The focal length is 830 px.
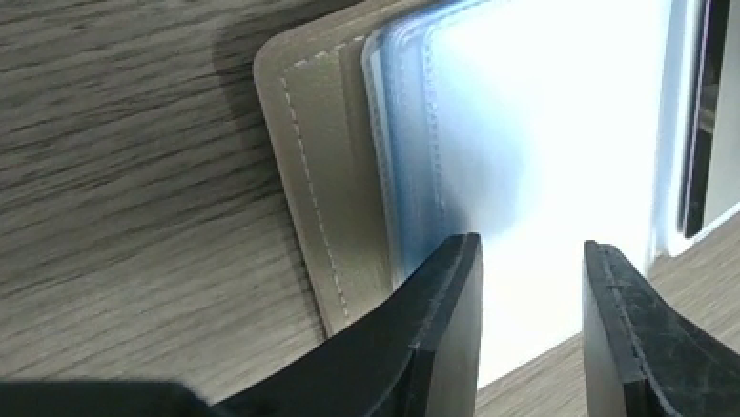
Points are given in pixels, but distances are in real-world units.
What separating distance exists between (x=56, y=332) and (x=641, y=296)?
0.081 metres

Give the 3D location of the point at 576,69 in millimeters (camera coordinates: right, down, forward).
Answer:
(38, -25, 145)

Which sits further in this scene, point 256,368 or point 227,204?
point 256,368

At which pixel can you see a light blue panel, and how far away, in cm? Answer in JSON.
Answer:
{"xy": [534, 111], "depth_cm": 14.5}

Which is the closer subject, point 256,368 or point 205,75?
point 205,75

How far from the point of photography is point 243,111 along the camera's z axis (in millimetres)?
122

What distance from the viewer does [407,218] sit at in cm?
14.3

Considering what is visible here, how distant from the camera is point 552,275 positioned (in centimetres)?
17.4

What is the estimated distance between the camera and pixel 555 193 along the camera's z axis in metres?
0.160

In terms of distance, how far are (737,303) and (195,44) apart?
219mm

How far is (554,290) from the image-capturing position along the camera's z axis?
0.583 feet

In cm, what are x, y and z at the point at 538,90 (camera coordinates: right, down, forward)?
(3.0, -2.1, 14.3)

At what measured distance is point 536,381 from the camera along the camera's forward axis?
0.212 m

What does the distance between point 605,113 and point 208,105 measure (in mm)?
77

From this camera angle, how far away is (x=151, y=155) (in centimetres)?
11.8

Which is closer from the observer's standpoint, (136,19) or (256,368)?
(136,19)

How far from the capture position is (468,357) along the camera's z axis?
0.122 m

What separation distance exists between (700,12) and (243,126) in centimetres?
9.1
